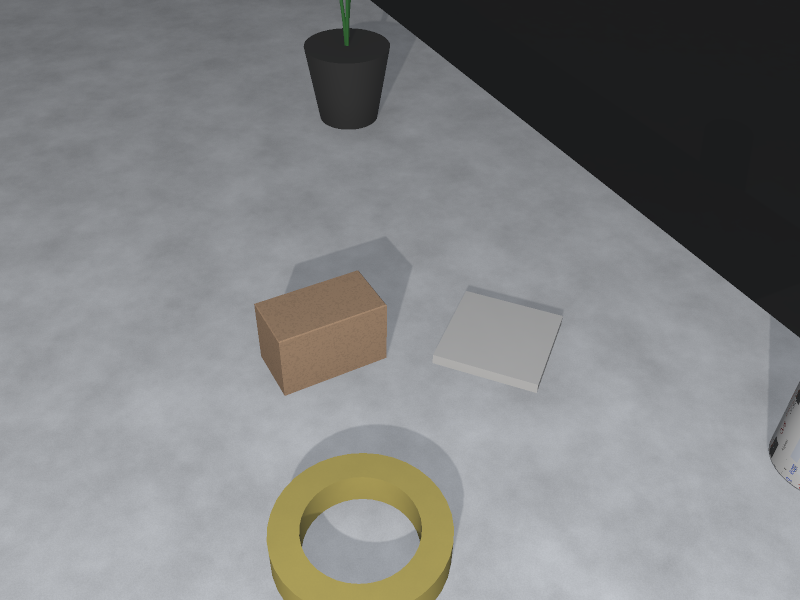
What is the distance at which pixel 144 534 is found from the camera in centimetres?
51.7

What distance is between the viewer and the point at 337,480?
522mm

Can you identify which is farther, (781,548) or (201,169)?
(201,169)

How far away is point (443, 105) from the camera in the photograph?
974 millimetres

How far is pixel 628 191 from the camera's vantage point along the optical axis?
83.60 inches

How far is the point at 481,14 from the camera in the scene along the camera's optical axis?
9.983 ft

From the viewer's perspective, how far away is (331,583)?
1.532 feet

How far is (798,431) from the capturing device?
530 millimetres

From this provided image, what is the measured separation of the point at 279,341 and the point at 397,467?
0.409ft

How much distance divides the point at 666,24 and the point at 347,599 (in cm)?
299.3

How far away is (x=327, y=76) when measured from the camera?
2.869 ft

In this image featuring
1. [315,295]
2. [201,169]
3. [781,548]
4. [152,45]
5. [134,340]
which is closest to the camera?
[781,548]

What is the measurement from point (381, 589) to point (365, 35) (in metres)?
0.651

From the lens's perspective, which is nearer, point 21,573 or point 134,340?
point 21,573

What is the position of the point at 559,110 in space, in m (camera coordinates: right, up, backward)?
(0.491, 0.583, -2.464)

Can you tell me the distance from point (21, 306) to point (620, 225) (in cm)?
55.5

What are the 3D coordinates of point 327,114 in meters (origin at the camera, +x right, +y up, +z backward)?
(-0.083, 0.213, -0.917)

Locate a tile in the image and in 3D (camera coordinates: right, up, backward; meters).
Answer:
(499, 341), at (0.080, -0.034, -0.646)
